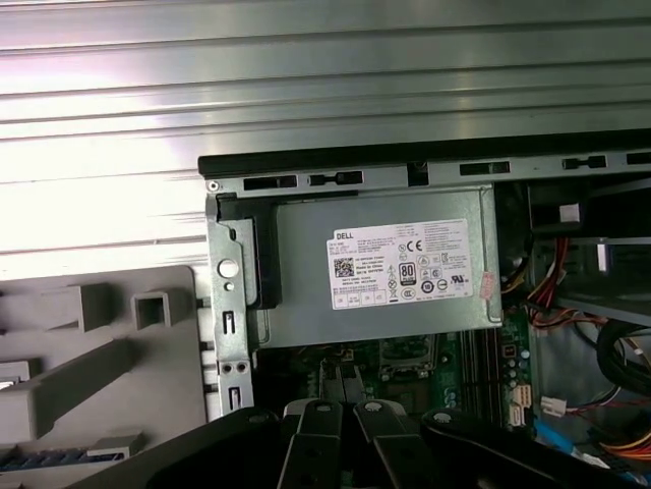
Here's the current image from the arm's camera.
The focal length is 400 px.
In the real scene, point (230, 335) and the white label at (376, 266) are separated by 84 mm, point to point.
Comparing the white label at (376, 266) with point (228, 140), the nearer to the camera is the white label at (376, 266).
Looking through the camera, point (401, 60) is about 372 mm away.
Weighing point (92, 246) against point (576, 225) for camera distance, the nearer is point (576, 225).
From the viewpoint of this photo, point (575, 286) is 366 mm away.
Point (230, 335) appears at a camera distance of 200 mm.
The photo places point (24, 290) at a depth of 359 mm.
